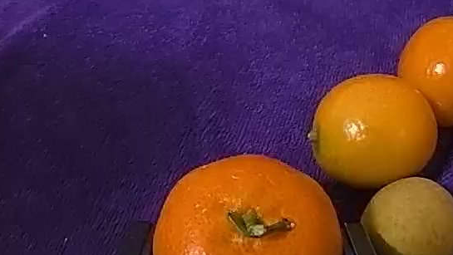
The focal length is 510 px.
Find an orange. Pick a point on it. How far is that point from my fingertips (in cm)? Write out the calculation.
Where the fingertips would meet: pixel (251, 247), depth ≈ 12.9 cm
Orange: pixel (248, 243), depth ≈ 9.7 cm
Forward = object depth - fingertip depth = 9.7 - 12.9 = -3.2 cm
Right of the fingertips ≈ -0.1 cm
Down from the fingertips ≈ -1.0 cm
Distance = √(forward² + right² + down²) = √((-3.2)² + (-0.1)² + (-1.0)²) = 3.4 cm
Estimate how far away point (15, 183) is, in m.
0.15
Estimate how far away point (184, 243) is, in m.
0.10
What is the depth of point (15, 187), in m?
0.15
